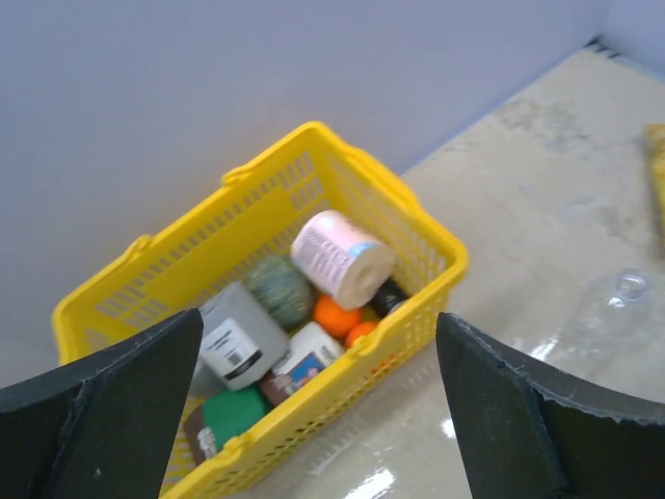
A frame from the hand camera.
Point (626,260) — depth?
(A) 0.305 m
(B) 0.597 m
B
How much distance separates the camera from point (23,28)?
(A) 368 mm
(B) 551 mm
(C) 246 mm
A
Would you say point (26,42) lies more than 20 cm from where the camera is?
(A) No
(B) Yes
B
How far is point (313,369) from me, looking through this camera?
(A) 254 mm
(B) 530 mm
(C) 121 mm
B
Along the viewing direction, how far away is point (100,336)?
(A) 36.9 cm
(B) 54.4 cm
B
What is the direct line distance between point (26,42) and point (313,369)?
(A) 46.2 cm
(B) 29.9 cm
A
